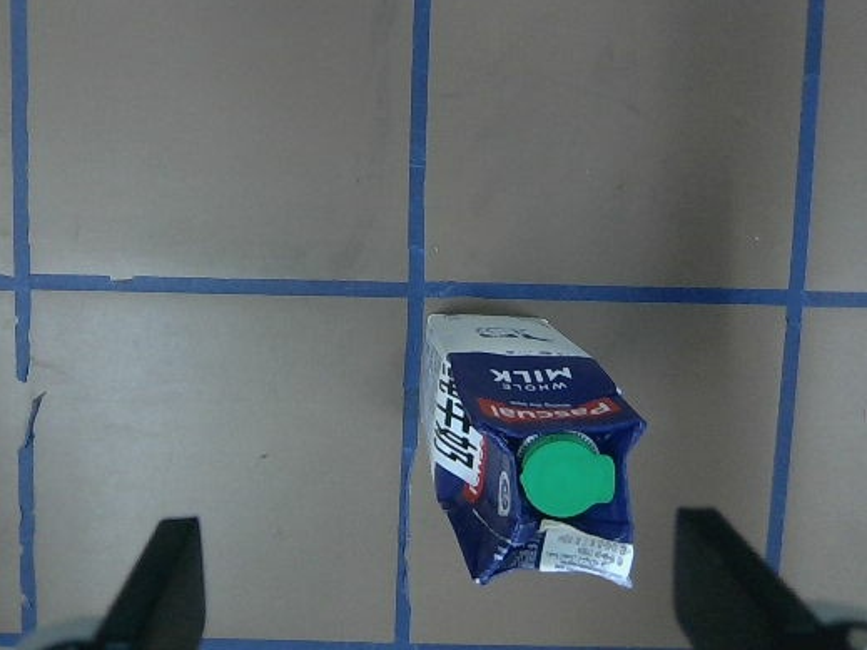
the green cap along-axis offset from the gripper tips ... 5.2 in
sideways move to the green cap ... right: 2.4 in
